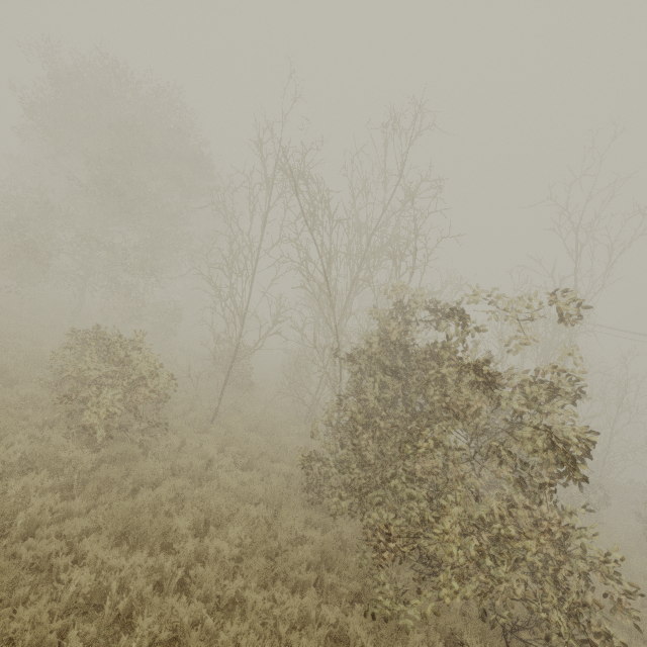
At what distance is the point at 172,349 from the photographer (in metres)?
22.2

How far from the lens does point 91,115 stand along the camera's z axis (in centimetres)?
1666

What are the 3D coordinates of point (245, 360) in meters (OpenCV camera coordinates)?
(-4.06, 1.91, 16.75)

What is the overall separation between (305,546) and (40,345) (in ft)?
44.5

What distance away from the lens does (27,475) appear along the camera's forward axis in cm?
607

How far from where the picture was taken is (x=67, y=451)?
21.9 ft

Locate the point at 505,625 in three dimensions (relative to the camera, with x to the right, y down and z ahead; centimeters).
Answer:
(373, 617, 662)

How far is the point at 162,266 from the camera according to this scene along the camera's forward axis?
869 inches

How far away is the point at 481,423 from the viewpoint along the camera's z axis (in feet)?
21.2

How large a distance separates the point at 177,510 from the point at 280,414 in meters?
8.79

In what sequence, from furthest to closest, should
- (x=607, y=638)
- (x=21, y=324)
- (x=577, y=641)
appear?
(x=21, y=324) → (x=577, y=641) → (x=607, y=638)

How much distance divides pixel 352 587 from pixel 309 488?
8.65 feet

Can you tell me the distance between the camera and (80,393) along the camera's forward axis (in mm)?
7781

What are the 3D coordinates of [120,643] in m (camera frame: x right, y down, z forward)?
(-2.60, 4.10, 4.14)

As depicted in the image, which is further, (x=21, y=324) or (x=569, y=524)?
(x=21, y=324)

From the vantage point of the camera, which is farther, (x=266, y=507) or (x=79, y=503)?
(x=266, y=507)

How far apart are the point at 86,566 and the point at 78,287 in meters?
19.9

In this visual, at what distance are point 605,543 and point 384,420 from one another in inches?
528

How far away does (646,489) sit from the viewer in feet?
68.1

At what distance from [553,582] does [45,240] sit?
2193cm

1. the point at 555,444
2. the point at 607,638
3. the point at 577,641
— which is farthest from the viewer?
the point at 577,641

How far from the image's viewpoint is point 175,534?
6184 millimetres

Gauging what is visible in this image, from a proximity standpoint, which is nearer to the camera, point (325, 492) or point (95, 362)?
point (325, 492)
